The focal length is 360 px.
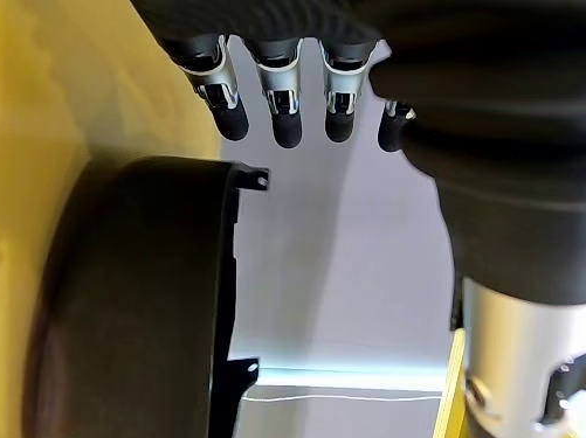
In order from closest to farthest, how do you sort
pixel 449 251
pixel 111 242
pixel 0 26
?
1. pixel 0 26
2. pixel 111 242
3. pixel 449 251

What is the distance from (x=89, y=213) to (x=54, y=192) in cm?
1.8

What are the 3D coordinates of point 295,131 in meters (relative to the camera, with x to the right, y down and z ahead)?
(0.002, -0.045, 0.189)

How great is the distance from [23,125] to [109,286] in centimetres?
6.0

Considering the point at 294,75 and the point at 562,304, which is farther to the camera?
the point at 294,75

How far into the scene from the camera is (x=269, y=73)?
0.154 meters

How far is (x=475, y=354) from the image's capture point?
75 millimetres

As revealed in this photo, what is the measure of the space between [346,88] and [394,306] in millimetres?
855

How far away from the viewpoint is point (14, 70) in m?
0.118

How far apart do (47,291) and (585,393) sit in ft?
0.552

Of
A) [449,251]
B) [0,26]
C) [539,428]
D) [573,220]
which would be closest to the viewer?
[573,220]

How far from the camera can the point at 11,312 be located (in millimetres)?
126

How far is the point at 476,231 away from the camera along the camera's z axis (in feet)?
0.205

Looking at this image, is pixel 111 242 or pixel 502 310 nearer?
pixel 502 310

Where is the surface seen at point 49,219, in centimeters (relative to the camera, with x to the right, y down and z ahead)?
(-8.9, 0.0, 14.1)

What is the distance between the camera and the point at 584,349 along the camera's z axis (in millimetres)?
63

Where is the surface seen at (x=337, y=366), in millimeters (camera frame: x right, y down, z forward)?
(117, 384, 942)

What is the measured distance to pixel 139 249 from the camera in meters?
0.145

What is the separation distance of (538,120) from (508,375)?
0.050 m

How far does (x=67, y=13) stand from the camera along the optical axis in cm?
14.0

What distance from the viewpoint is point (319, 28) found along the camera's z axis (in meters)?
0.083

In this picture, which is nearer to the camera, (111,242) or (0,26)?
(0,26)

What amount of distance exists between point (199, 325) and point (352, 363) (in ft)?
2.937
